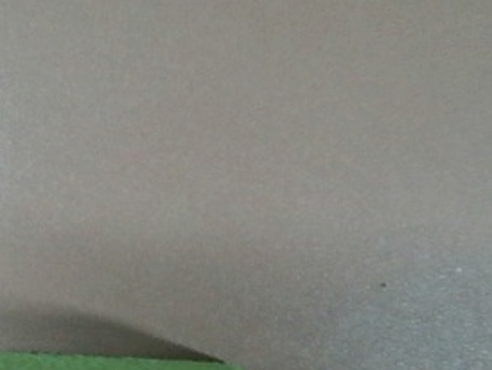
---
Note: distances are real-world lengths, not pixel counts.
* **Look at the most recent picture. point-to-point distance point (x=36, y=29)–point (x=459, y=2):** 108 millimeters
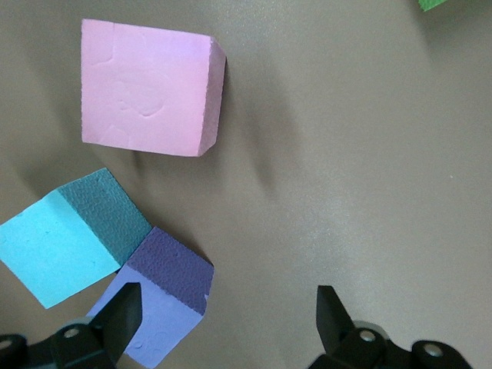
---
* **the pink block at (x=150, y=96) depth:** 150 millimeters
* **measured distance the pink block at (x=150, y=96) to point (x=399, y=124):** 166 millimeters
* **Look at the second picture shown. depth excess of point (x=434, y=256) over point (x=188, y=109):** 85 millimeters
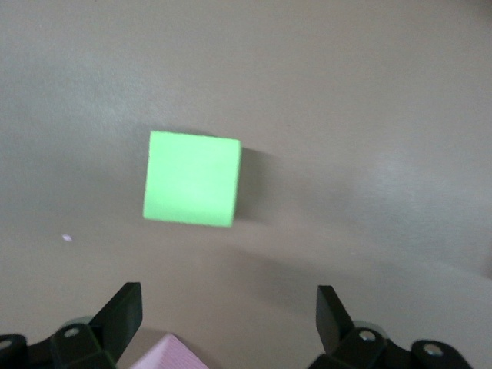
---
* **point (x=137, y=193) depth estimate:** 261 millimeters
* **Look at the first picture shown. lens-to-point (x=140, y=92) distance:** 175 millimeters
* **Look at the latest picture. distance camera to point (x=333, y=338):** 120 millimeters
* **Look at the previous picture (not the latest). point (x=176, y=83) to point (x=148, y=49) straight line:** 20 millimeters
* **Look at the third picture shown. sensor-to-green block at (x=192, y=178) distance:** 198 millimeters
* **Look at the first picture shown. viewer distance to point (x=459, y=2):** 193 millimeters
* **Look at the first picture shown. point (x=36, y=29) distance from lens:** 171 millimeters
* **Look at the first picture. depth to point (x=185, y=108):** 177 millimeters
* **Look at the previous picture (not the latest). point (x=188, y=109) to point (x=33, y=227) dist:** 117 millimeters
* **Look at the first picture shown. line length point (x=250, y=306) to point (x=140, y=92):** 60 millimeters
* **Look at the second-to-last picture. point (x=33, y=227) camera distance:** 174 millimeters
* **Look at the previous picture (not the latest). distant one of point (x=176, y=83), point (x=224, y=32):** point (x=224, y=32)
